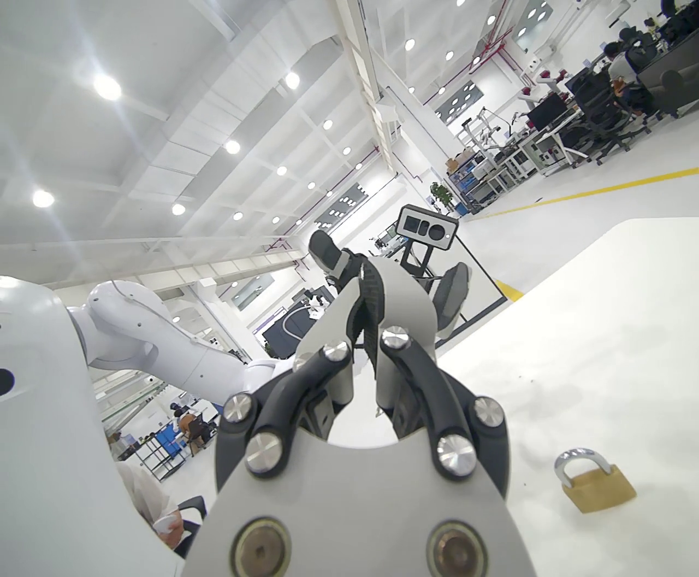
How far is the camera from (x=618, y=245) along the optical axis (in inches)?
16.99

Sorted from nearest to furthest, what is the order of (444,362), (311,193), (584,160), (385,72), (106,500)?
(106,500) → (444,362) → (584,160) → (385,72) → (311,193)

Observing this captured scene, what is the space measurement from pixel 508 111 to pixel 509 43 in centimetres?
150.9

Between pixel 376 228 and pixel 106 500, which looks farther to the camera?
pixel 376 228

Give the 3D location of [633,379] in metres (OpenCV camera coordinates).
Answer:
(0.285, 0.106, 0.245)

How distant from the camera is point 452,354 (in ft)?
1.85

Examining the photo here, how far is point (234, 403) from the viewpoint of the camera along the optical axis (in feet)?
0.23

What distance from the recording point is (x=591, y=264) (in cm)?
45.0

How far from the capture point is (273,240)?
6.62 m

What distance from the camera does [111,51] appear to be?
2036 millimetres

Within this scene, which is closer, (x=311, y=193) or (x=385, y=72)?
(x=385, y=72)

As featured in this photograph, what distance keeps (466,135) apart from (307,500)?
7235mm

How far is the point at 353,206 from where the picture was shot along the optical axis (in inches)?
252.79

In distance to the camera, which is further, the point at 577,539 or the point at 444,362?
the point at 444,362

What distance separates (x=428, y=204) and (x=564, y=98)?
116.21 inches

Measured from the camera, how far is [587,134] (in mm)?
3273

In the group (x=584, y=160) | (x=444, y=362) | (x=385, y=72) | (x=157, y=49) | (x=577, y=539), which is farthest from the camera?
(x=385, y=72)

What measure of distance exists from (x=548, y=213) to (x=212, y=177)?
4749 mm

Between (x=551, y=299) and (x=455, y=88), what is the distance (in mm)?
7276

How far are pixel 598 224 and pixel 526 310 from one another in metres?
2.21

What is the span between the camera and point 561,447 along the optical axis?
9.71 inches

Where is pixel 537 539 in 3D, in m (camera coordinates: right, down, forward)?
(0.153, 0.221, 0.195)

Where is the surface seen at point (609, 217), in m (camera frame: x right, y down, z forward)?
(1.959, -0.444, 1.898)
